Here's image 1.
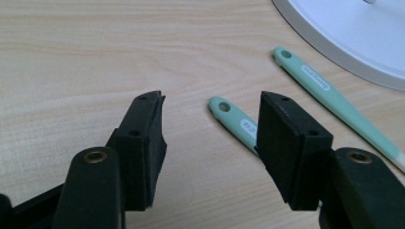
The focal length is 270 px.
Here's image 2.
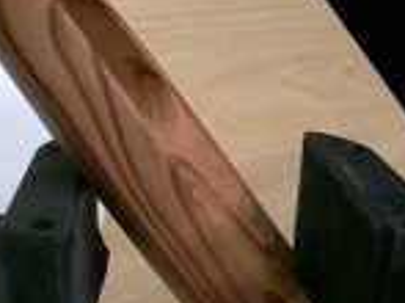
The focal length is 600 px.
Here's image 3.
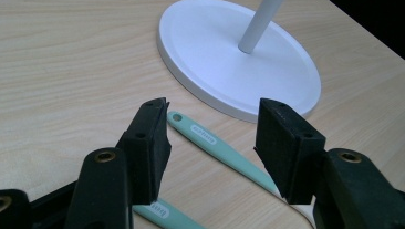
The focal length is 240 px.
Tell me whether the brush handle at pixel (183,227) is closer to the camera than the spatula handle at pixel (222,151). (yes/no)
Yes
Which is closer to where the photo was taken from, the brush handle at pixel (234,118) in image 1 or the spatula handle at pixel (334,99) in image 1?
The brush handle
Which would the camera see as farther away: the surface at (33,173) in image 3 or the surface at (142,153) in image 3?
The surface at (33,173) in image 3
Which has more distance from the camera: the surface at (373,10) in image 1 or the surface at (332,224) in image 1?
The surface at (373,10) in image 1
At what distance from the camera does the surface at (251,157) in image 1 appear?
Approx. 150 mm
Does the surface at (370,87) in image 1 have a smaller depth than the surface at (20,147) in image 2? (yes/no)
No
